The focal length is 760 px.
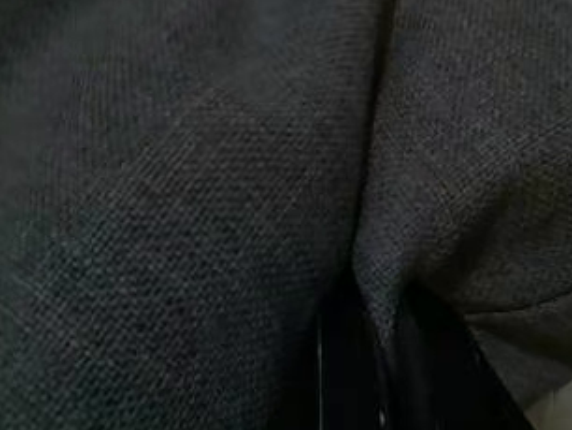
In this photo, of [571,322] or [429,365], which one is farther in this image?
[571,322]

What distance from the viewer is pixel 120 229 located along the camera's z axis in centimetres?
8.2

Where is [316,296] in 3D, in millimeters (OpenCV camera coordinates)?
(4, 10, 94)

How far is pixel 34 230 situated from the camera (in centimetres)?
8.4

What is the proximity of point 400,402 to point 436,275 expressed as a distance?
0.02 m

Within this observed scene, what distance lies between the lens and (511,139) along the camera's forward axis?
3.87 inches

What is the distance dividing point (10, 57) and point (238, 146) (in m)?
0.04

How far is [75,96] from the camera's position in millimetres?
101

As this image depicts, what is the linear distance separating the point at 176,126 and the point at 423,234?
0.03 m

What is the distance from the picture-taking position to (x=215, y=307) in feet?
0.27

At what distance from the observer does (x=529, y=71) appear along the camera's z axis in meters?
0.10

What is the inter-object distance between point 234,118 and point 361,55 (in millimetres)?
24

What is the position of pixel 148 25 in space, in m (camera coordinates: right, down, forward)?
(-0.020, -0.028, 0.111)

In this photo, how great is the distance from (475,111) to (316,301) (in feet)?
0.11

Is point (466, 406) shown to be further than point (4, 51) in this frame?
No

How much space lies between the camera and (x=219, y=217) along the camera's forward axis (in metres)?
0.09

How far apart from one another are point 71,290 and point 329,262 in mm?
32

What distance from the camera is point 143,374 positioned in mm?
78

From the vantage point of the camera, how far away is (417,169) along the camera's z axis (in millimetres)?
100

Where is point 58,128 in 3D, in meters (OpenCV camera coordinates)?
(-0.029, -0.011, 0.097)
